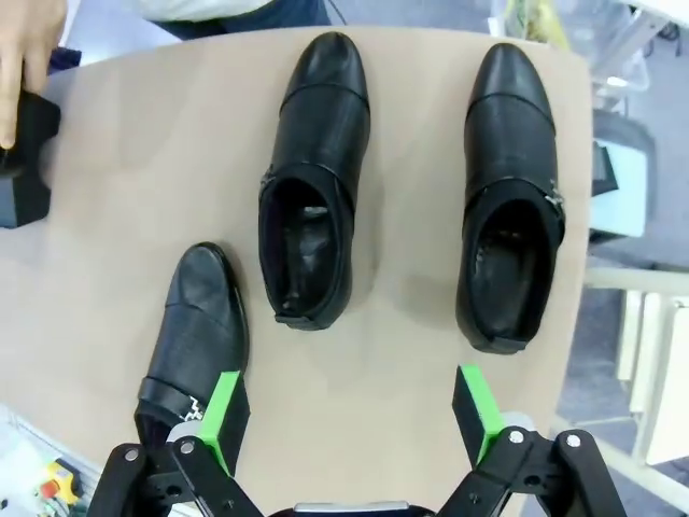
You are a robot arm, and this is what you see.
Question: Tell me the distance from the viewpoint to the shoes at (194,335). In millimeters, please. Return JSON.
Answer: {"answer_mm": 352}

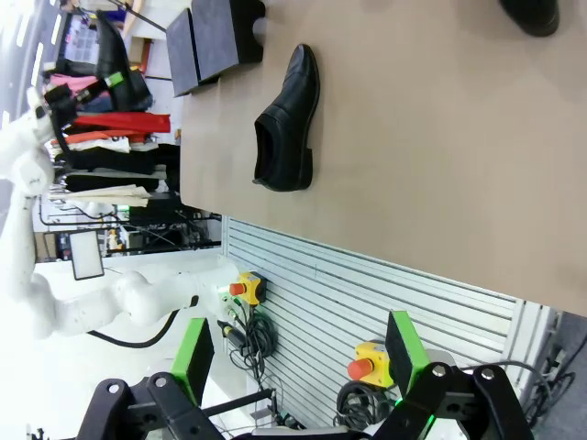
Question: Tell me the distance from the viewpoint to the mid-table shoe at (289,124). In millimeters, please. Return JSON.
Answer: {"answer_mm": 532}

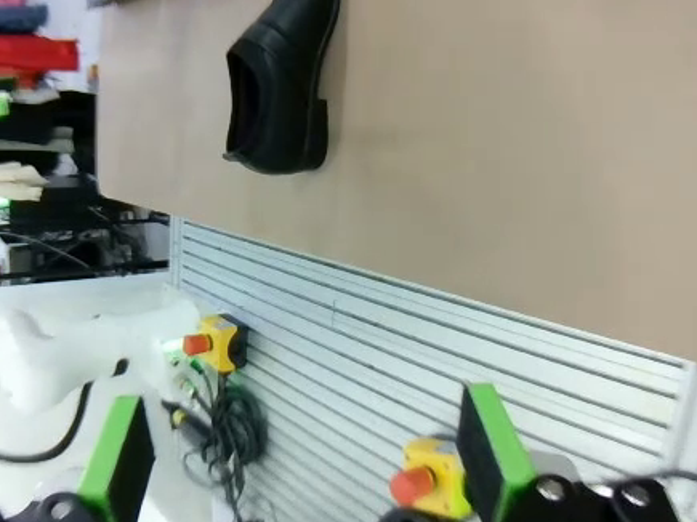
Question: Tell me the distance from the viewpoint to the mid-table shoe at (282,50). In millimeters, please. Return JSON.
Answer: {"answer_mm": 515}

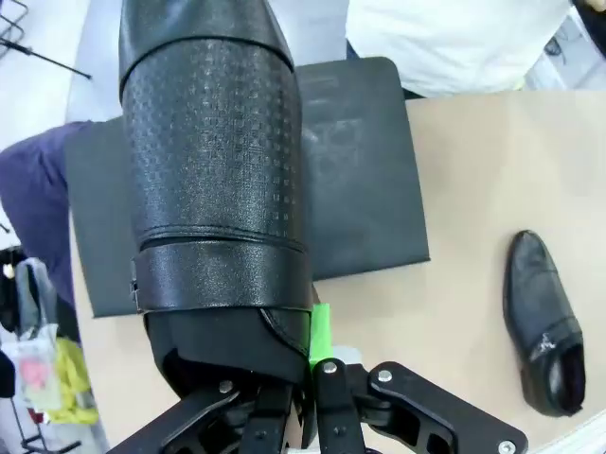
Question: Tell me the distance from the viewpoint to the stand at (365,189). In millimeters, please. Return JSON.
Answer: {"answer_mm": 381}

